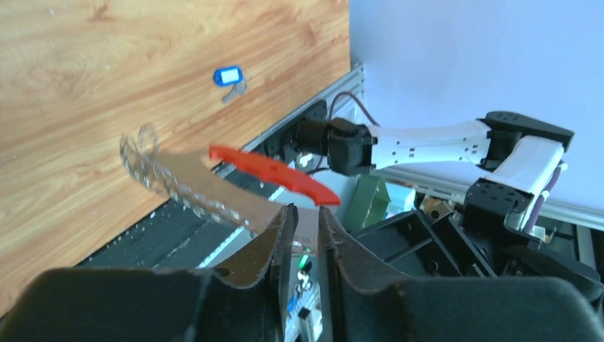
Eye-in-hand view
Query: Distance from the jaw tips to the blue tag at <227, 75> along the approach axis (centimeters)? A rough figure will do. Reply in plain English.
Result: Moving straight along its axis, the tool tip reaches the level of the blue tag at <227, 75> after 28 cm.
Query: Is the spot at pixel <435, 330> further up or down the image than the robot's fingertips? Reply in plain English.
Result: In the image, the spot at pixel <435, 330> appears further down.
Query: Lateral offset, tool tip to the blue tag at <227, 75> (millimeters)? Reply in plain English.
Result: The lateral move that lines the hand up with the blue tag at <227, 75> is 105 mm to the left.
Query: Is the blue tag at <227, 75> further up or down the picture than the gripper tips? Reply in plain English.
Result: In the picture, the blue tag at <227, 75> appears further up.
